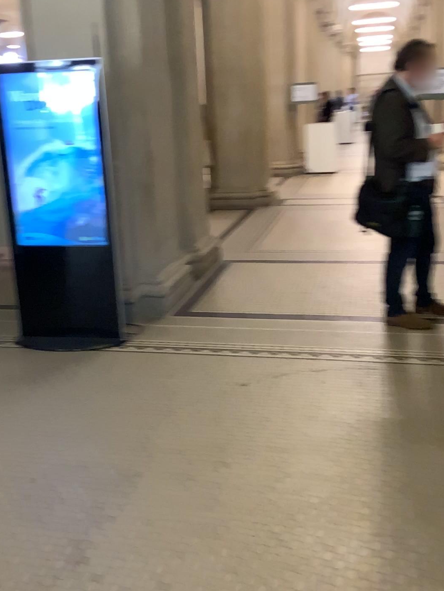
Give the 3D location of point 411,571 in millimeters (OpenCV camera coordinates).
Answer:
(618, 899, 2233)

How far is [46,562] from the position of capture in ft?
7.76

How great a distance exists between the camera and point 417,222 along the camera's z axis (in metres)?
4.12

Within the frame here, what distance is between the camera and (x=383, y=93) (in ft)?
13.1

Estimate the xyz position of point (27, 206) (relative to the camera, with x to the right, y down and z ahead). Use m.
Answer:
(-1.28, -0.59, 4.36)

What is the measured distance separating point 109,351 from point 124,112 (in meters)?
1.68

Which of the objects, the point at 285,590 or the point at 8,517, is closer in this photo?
the point at 285,590

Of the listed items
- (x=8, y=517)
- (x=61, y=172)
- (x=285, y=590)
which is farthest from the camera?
(x=61, y=172)

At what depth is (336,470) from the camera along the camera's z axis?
2824mm

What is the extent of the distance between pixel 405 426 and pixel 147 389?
1391mm

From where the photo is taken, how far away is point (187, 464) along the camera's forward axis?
2.93 m

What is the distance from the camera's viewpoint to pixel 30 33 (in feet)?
14.4

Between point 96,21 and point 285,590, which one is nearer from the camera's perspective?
point 285,590

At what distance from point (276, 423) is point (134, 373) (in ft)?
3.44

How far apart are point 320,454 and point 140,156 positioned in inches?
110

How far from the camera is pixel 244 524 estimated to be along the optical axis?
252 centimetres

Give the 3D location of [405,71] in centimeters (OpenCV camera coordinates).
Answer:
(115, -140, 410)

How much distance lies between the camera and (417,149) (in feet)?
13.1

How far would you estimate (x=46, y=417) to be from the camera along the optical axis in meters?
3.44

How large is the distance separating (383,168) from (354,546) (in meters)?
2.39

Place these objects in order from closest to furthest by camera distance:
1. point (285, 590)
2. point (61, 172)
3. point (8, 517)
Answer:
point (285, 590), point (8, 517), point (61, 172)

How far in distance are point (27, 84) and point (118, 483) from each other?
104 inches
